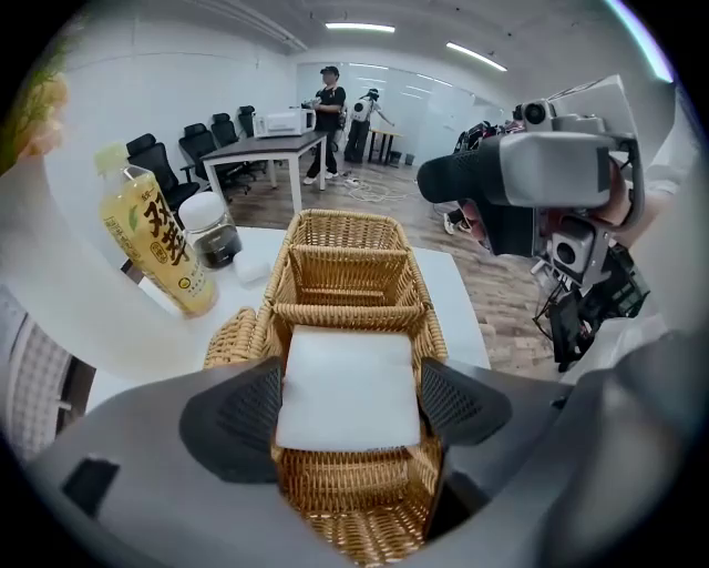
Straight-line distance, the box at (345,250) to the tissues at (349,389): 118 millimetres.
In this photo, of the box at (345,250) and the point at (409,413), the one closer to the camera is the point at (409,413).
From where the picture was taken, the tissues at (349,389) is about 101 millimetres away.
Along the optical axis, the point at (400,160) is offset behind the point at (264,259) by 3641 millimetres.
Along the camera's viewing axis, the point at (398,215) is 1916 millimetres out.
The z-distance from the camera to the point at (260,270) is 218 millimetres.
